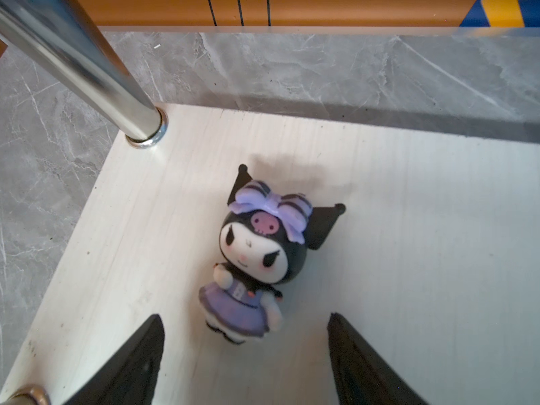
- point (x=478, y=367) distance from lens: 0.10 meters
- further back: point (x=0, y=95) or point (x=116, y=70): point (x=0, y=95)
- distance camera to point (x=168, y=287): 0.11 meters
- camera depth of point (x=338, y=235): 0.12 meters
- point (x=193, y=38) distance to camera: 0.26 meters
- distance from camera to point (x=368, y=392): 0.07 meters
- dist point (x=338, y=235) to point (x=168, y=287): 0.09 meters
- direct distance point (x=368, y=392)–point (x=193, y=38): 0.32 meters
